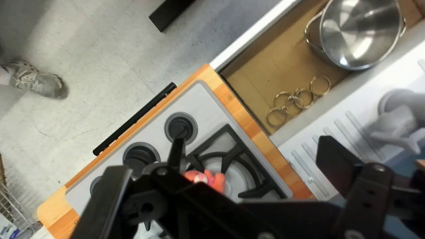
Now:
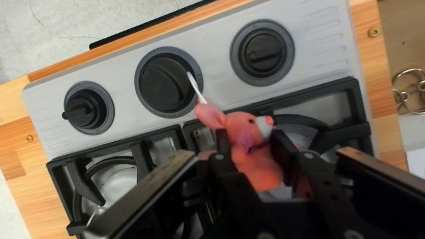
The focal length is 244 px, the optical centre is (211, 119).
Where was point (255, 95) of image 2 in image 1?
[187, 150]
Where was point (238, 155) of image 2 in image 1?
hidden
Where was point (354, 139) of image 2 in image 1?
[243, 153]
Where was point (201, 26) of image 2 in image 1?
[146, 127]
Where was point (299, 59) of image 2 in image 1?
[199, 125]
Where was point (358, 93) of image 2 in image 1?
[233, 131]
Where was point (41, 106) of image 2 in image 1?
[78, 199]
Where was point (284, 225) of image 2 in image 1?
on the gripper
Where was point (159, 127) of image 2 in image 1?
hidden
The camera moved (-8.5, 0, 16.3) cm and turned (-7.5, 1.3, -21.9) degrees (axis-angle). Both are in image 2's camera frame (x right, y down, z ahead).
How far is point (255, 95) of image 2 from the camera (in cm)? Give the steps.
Same point in image 1: (187, 150)
Lens distortion: small
With the camera's turn undone = (187, 150) rotated by (7.5, -1.3, 21.9) degrees = (178, 107)
Shift in x = 178 - 255 = -77 px
Pixels from centre = 178 - 211 = -33 px
Depth = (focal length * move right - pixels from centre * move ahead) / shift = (244 * (-8.5) - (-33) * 16.3) / (-77) = (-2074 - (-537.9)) / (-77) = -1536.1 / (-77) = 19.9 cm
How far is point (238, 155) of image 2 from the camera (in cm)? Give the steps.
Same point in image 1: hidden, so can't triangulate
Depth ≈ 14.8 cm
